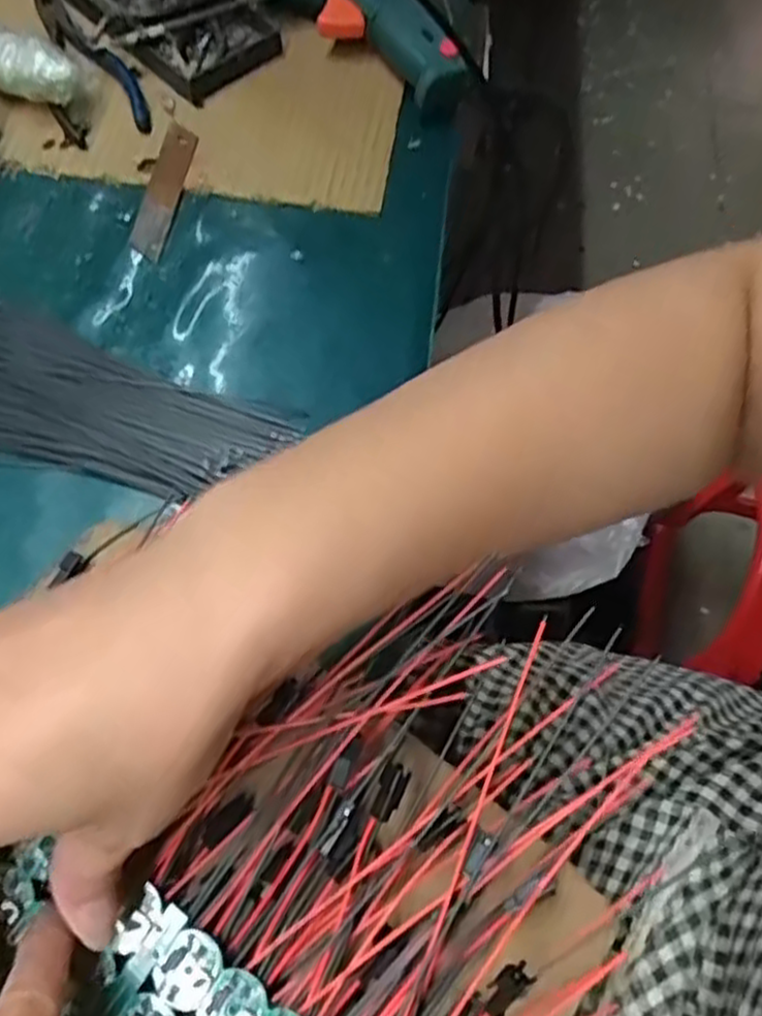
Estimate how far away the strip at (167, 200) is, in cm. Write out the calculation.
Edge pixels: (184, 127), (142, 255)
Real span ≈ 7.2 cm
Apparent span = sqrt((184 - 142)^2 + (255 - 127)^2) = 135 px
Focal length ≈ 780 px
Distance = focal length * real span / apparent span = 780 * 7.2 / 135 = 41.6 cm
